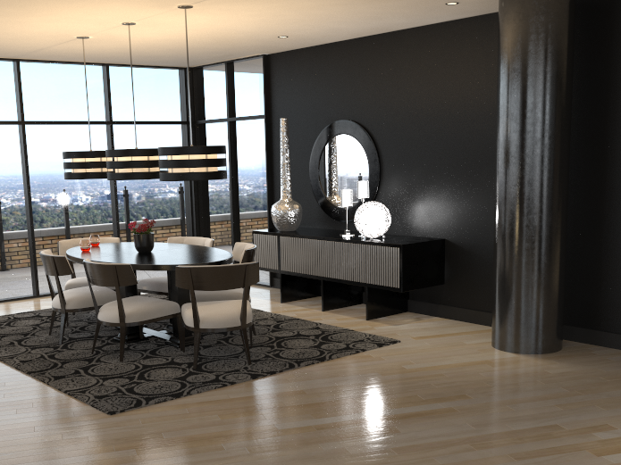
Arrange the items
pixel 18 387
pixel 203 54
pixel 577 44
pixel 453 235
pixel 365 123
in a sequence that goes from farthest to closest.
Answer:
1. pixel 203 54
2. pixel 365 123
3. pixel 453 235
4. pixel 577 44
5. pixel 18 387

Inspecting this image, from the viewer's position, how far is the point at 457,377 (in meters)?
5.60

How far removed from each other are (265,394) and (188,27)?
359 centimetres

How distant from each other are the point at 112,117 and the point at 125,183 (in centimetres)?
83

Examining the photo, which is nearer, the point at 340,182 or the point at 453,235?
the point at 453,235

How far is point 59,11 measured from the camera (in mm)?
6208

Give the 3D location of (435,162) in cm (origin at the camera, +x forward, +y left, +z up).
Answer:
(756, -117, 65)

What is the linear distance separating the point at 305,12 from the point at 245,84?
310 centimetres

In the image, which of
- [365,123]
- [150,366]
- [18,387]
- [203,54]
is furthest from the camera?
[203,54]

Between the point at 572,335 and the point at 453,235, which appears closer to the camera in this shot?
the point at 572,335

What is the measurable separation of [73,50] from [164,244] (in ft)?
8.13

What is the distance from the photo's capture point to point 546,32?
5945mm

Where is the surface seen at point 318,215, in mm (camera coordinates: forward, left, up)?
(8865, -87, 184)

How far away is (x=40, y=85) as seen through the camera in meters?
9.19

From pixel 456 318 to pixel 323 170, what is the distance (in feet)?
7.56

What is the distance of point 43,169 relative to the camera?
925 cm

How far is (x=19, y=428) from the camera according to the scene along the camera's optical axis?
15.2 feet

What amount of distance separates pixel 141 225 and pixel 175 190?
3516mm

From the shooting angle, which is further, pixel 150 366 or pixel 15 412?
pixel 150 366

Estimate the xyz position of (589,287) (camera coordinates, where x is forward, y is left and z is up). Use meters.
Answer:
(6.47, -2.26, -0.45)

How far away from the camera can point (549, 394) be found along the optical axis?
515cm

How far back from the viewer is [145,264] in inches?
244

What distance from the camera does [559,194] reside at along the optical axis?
610 centimetres
